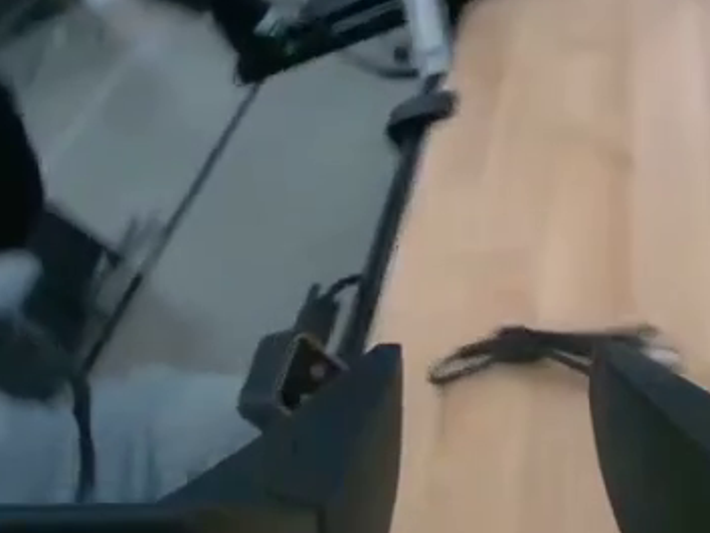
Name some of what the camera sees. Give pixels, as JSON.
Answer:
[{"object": "loose black cable", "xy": [544, 352]}]

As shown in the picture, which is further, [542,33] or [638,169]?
[542,33]

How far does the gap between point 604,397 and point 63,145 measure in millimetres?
4302

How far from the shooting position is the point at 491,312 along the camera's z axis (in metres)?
0.341

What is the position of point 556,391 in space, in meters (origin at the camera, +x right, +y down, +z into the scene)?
(0.092, 0.057, 0.289)

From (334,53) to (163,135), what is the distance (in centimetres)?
269.2

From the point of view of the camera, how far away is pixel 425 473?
30.3 centimetres

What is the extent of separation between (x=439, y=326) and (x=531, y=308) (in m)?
0.055

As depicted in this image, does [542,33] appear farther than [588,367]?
Yes

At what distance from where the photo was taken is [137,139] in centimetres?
336.9

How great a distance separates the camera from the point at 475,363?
32.2cm

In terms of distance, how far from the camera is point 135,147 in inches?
130.57

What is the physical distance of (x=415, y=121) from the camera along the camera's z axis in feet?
1.655

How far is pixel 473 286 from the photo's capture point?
361mm

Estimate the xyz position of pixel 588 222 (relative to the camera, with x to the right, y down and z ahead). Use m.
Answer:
(0.128, -0.024, 0.343)

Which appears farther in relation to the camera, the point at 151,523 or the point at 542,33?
the point at 542,33

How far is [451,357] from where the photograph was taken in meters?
0.333

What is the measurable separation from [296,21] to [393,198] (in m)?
0.364
